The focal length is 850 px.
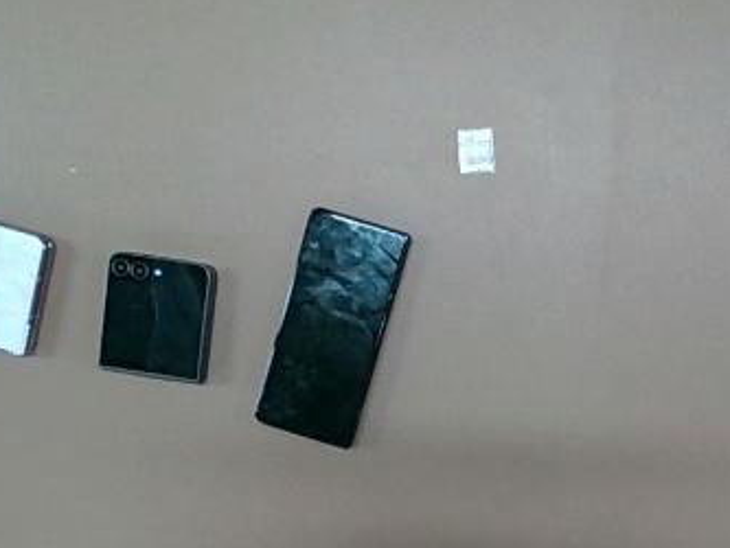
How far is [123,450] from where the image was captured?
638mm

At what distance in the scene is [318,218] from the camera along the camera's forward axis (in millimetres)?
601

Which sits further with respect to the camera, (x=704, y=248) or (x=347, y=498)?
(x=347, y=498)

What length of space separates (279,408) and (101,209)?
0.609ft

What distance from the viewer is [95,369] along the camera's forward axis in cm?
64.0

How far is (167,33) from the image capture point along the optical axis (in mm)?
624

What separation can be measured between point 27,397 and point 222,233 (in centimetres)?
18.8

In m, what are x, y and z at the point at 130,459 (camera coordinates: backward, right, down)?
(-0.637, -0.168, 0.136)

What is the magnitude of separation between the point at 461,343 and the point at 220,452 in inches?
7.56

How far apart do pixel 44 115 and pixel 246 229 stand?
158mm

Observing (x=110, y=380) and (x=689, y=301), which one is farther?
(x=110, y=380)

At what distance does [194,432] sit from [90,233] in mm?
157

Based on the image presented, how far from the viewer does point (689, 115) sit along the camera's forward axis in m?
0.56

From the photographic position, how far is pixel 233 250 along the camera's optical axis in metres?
0.62

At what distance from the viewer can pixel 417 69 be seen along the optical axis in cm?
59.5

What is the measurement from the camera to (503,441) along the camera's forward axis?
588mm

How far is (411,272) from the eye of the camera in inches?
23.59

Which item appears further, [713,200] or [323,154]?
[323,154]

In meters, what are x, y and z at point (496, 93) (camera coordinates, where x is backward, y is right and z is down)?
(-0.586, 0.090, -0.121)

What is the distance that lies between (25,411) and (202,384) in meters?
0.13

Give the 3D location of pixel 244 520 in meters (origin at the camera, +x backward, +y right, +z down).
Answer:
(-0.623, -0.087, 0.180)
